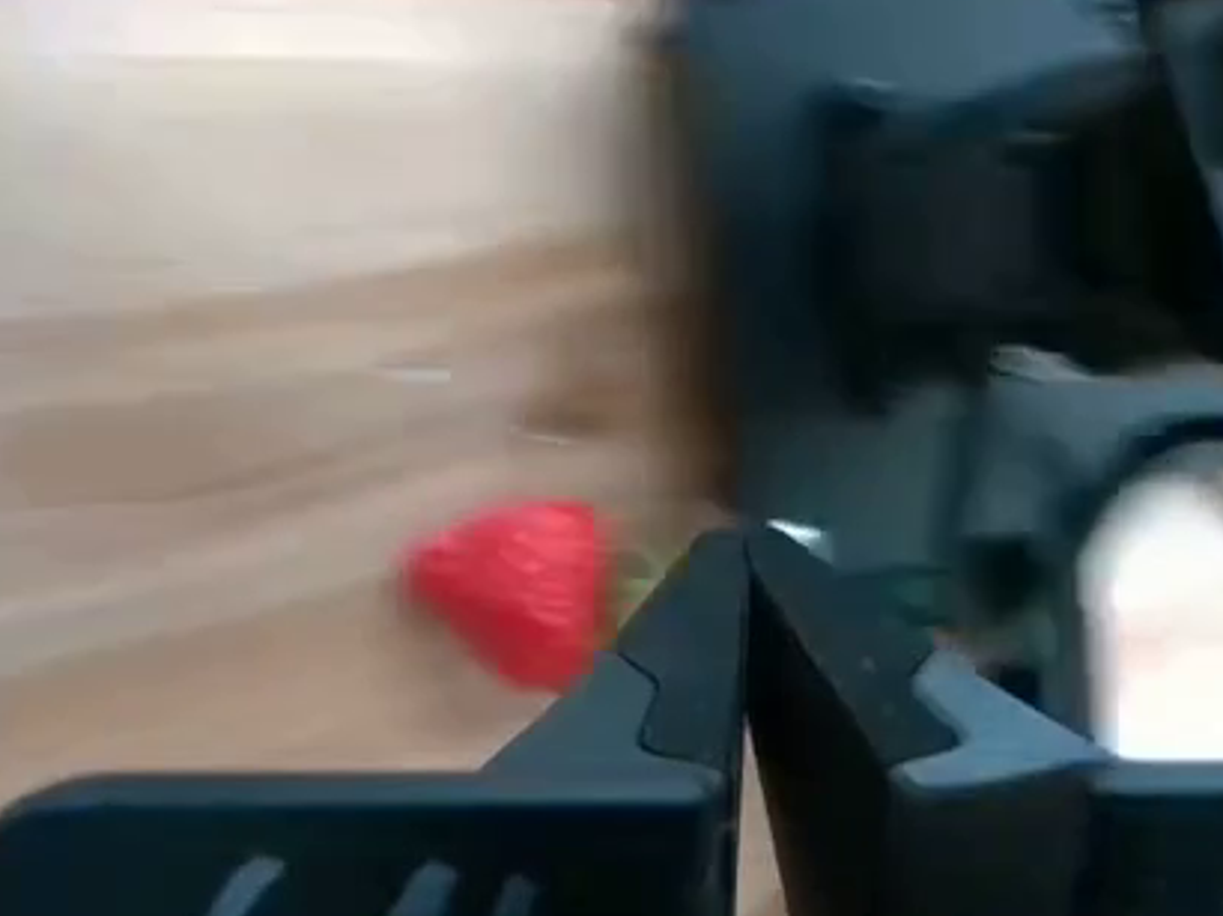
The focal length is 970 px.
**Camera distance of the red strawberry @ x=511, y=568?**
0.160 meters

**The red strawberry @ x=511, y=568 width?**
0.033 meters

